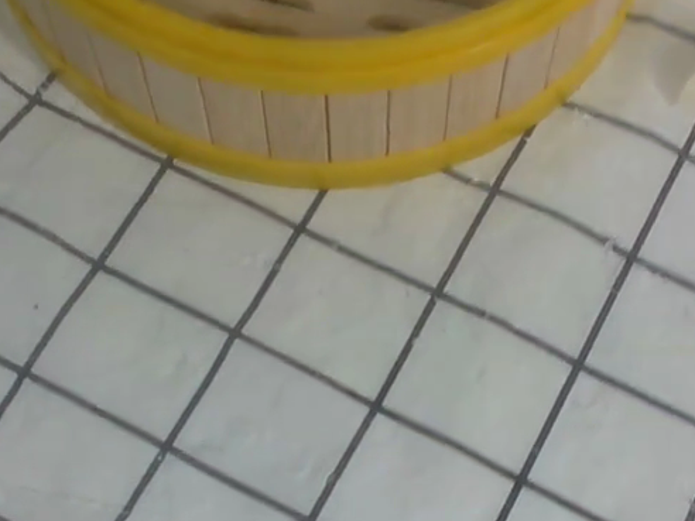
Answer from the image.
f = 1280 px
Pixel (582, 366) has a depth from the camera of 14.9 inches.
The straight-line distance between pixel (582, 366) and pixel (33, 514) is 6.5 inches.
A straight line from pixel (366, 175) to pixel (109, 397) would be 4.1 inches long.
